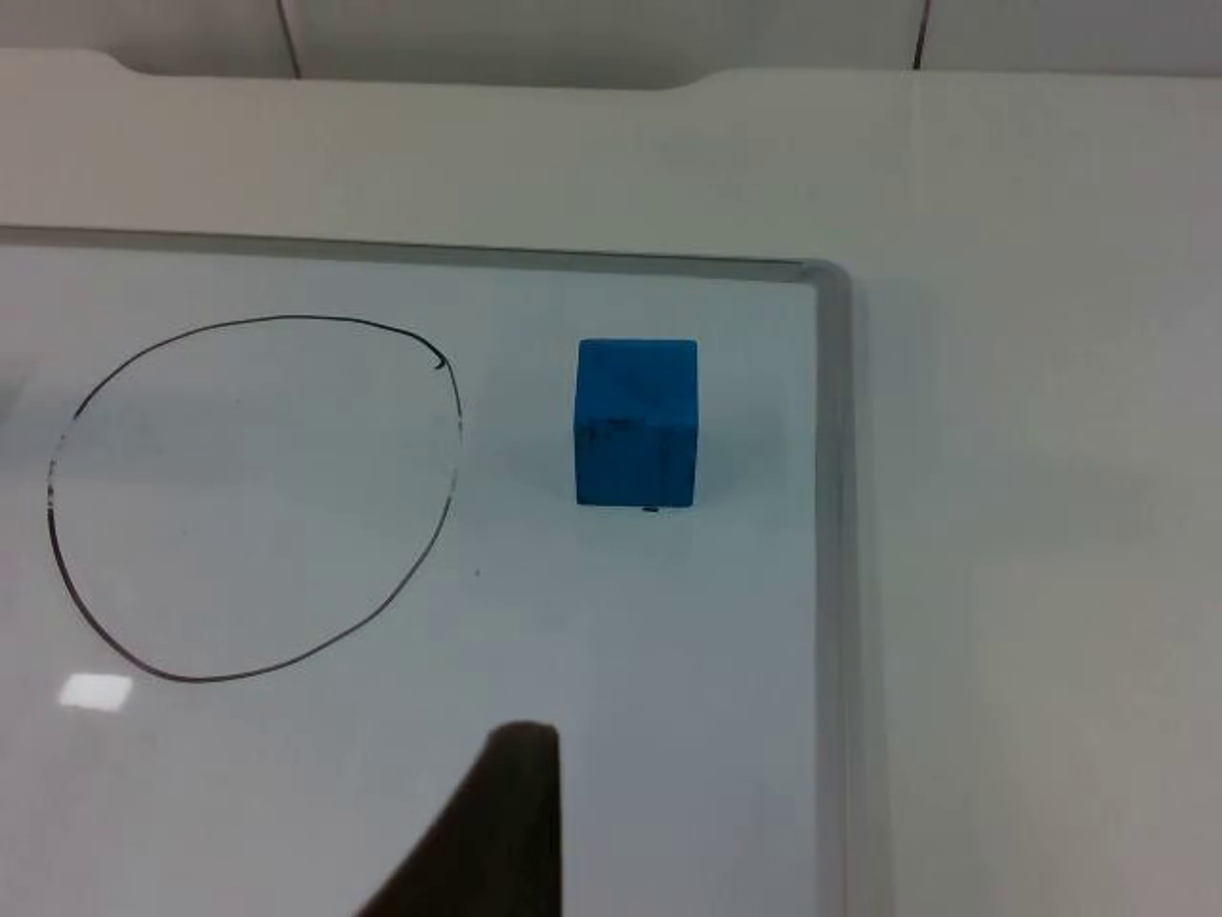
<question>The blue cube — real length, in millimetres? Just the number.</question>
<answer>69</answer>
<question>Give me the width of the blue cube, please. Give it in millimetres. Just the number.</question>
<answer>48</answer>
